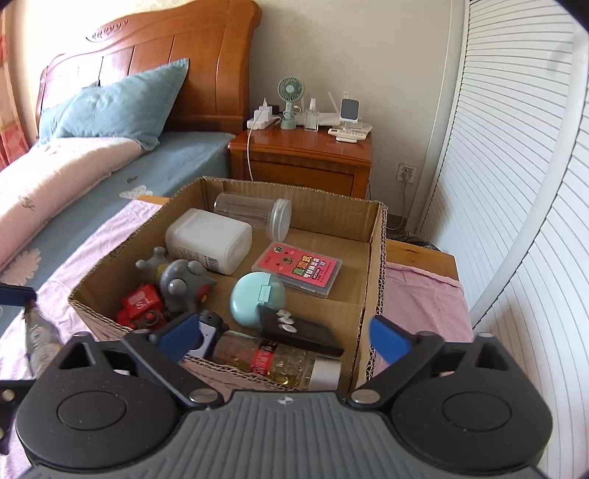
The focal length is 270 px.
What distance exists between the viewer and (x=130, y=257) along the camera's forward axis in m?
0.260

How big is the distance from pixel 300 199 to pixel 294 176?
56.7 cm

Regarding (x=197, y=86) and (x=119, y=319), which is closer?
(x=119, y=319)

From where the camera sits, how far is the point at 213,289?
0.909 ft

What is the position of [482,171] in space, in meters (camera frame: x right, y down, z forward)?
(0.574, -0.235, 0.627)

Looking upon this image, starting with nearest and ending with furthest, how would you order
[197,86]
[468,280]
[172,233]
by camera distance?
[172,233]
[468,280]
[197,86]

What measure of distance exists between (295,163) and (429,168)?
0.667 m

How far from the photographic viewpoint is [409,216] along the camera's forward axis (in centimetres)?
126.5

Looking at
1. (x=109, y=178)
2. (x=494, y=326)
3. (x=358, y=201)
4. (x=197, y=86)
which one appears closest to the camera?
(x=358, y=201)

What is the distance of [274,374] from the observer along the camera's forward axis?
0.560 feet

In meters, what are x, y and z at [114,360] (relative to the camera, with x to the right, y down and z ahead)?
(-0.057, 0.036, 0.074)

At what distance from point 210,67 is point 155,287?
1.007 meters

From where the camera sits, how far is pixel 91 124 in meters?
0.824

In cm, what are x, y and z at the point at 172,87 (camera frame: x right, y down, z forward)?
(-44.9, -65.4, 88.0)

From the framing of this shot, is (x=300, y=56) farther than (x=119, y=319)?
Yes

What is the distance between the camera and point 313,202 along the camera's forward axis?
34.1cm

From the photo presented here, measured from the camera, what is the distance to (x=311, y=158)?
2.700 feet

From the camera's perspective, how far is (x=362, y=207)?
32.5 centimetres

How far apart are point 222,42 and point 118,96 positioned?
0.463m

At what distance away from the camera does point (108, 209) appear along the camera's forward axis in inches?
23.16

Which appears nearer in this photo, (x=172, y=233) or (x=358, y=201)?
(x=172, y=233)

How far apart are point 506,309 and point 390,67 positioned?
987 millimetres

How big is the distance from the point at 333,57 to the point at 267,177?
0.603 m
